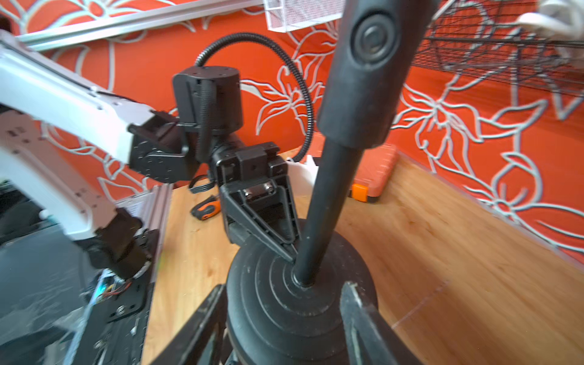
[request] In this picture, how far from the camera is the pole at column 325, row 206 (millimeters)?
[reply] Close to 95 millimeters.
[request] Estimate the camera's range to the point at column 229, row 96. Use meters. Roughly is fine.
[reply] Around 0.23 meters.
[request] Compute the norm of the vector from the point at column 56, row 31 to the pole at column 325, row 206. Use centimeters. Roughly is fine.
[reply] Somewhere around 71 centimeters.
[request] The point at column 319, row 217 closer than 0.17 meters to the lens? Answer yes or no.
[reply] Yes.
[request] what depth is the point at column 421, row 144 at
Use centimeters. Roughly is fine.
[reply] About 59 centimeters.
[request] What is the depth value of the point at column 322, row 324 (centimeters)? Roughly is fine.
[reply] Approximately 13 centimeters.
